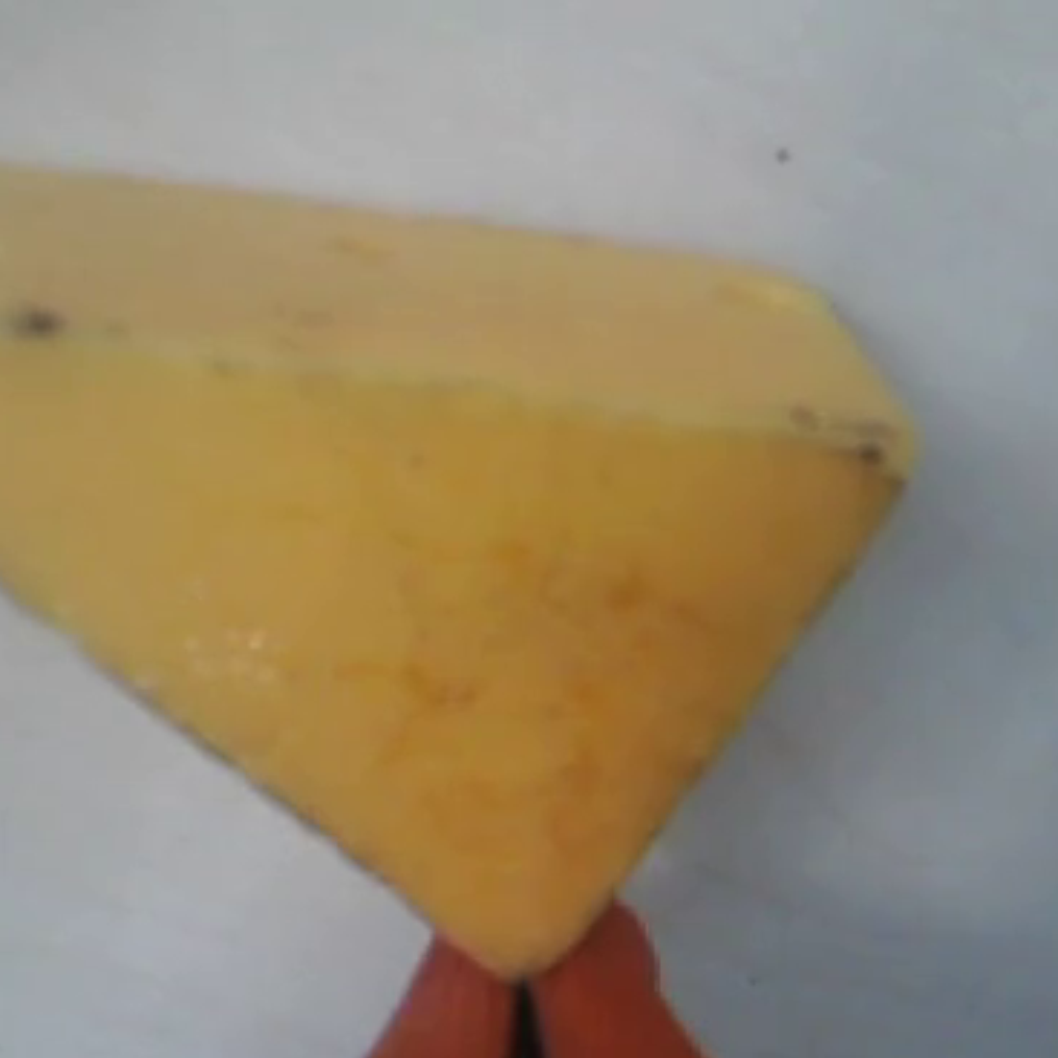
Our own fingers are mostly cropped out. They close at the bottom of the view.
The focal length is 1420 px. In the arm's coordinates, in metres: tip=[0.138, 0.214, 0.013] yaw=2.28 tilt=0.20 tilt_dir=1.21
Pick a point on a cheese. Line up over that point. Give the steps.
Cheese: pixel (454, 517)
Where the gripper would land: (510, 864)
Error right in the image ≈ -0.008 m
Error up in the image ≈ 0.052 m
Image right, in the arm's axes = (cos(yaw), sin(yaw)) = (cos(2.28), sin(2.28)) = (-0.651, 0.759)
Image up, in the arm's axes = (-sin(yaw), cos(yaw)) = (-0.759, -0.651)
Move = error right · image right + error up · image up = -0.008 · (-0.651, 0.759) + 0.052 · (-0.759, -0.651) = (-0.034, -0.040) m
New position = tip + move = (0.138, 0.214) + (-0.034, -0.040) = (0.104, 0.174) m
Distance to move = √((-0.034)² + (-0.040)²) = 0.052 m
Lined up to begin with (within 0.02 m)? 0.052 ≥ 0.02, so no
